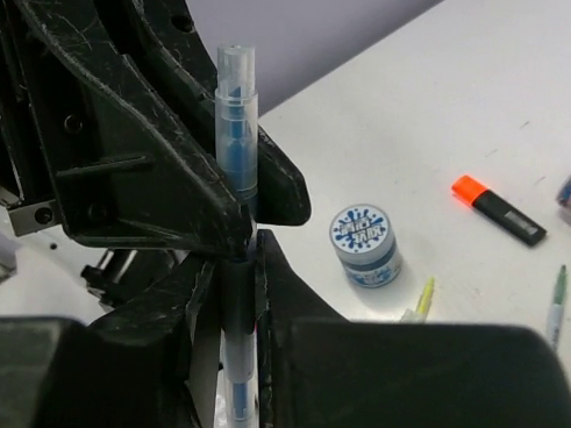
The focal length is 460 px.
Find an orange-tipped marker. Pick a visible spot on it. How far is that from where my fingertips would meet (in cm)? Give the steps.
Where the fingertips would meet: at (239, 240), depth ≈ 14.9 cm
Orange-tipped marker: at (473, 193), depth ≈ 50.2 cm
Ahead = object depth - fingertip depth = 50.2 - 14.9 = 35.3 cm
Right of the fingertips ≈ 24.4 cm
Down from the fingertips ≈ -0.6 cm
Straight-line distance = √(ahead² + right² + down²) = √(35.3² + 24.4² + (-0.6)²) = 42.9 cm
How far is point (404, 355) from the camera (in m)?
0.032
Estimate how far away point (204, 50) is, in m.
0.143
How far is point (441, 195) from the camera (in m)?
0.533
